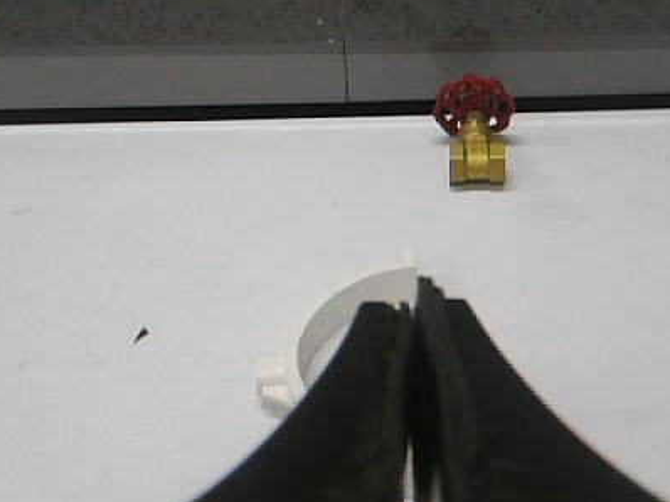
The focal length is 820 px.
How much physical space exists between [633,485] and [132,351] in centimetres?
34.3

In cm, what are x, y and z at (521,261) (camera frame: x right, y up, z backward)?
(9.7, -0.6, -42.5)

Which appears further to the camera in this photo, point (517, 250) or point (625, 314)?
point (517, 250)

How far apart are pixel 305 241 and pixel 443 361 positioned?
355 millimetres

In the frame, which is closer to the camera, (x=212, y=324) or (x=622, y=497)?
(x=622, y=497)

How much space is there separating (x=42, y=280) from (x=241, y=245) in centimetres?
10.1

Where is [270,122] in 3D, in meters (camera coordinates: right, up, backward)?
(-0.046, 0.090, -0.580)

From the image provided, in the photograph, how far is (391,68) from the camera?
55.8cm

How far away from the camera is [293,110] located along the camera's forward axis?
1.923 ft

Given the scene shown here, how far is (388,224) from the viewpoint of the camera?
0.463 metres

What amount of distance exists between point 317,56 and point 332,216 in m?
0.141

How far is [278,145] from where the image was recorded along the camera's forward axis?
1.801ft

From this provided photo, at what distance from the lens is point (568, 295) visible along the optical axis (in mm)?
399

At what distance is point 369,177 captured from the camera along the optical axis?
50.7 centimetres

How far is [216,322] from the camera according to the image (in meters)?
0.407

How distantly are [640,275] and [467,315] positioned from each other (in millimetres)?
320

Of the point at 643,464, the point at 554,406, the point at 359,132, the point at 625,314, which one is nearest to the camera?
the point at 643,464

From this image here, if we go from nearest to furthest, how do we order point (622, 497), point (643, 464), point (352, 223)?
point (622, 497) → point (643, 464) → point (352, 223)

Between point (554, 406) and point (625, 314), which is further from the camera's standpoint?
point (625, 314)

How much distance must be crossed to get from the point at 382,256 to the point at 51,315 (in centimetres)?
16.5

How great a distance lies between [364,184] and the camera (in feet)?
1.642

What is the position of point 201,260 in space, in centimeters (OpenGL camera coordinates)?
(-7.1, -0.4, -45.1)

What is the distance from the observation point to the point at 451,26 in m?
0.532
